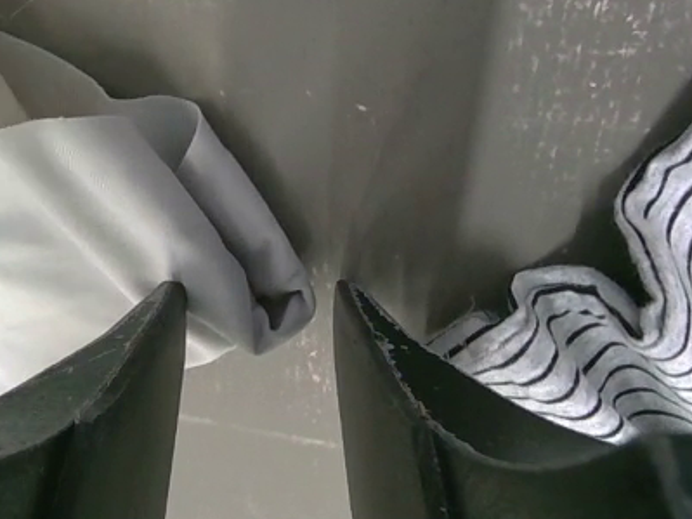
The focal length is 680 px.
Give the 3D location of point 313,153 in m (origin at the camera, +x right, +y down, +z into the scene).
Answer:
(-0.007, -0.021, 0.133)

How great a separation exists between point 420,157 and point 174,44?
0.051 meters

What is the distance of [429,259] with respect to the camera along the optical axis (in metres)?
0.145

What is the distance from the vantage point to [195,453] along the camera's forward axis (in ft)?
0.667

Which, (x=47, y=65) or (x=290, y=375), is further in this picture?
(x=290, y=375)

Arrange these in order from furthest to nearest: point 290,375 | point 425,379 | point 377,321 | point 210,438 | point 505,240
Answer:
point 210,438
point 290,375
point 505,240
point 377,321
point 425,379

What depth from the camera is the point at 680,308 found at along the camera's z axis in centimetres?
11.5

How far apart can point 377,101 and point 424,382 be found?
55mm

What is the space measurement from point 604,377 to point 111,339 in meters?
0.091

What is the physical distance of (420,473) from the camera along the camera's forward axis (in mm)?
70

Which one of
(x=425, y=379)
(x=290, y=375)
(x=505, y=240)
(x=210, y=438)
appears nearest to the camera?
(x=425, y=379)

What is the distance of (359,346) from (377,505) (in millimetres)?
25

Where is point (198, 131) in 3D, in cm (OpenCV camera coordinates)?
(-2.8, -2.5, 12.8)

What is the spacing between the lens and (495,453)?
0.219 feet

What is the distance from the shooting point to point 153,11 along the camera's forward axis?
0.118 metres

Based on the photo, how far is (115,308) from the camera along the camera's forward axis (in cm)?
16.6

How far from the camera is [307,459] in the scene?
19.5cm

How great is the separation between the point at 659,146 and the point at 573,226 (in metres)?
0.023

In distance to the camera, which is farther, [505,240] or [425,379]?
[505,240]

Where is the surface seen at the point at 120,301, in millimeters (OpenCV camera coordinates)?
(-55, 10, 163)

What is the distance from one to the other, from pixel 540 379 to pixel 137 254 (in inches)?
3.25

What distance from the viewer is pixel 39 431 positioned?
7.0 centimetres
